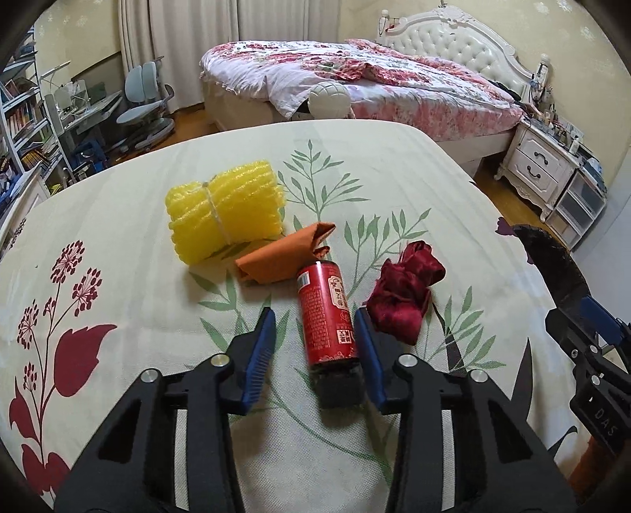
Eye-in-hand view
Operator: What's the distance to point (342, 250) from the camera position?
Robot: Looks like 15.5 cm.
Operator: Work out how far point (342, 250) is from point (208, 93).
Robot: Estimated: 199.8 cm.
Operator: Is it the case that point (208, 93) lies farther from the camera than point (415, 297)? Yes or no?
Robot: Yes
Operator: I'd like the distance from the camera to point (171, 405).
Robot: It's roughly 6.0 cm from the lens.
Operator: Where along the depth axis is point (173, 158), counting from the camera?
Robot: It's roughly 23.2 cm from the lens.
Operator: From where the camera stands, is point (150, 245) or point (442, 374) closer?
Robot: Point (442, 374) is nearer.
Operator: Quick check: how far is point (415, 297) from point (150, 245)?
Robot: Estimated: 18.1 cm.
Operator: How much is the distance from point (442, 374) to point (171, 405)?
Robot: 9.4 cm or so.
